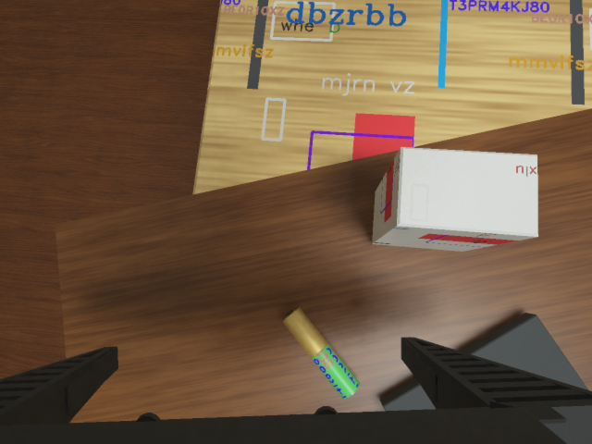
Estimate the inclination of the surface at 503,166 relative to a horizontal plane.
0 deg
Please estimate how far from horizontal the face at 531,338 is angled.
0 deg
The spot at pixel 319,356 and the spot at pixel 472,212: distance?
9 cm
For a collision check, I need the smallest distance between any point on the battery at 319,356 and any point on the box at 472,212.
5 cm
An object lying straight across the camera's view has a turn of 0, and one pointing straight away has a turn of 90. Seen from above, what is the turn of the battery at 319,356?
51 deg
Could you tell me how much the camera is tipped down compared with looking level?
80 deg
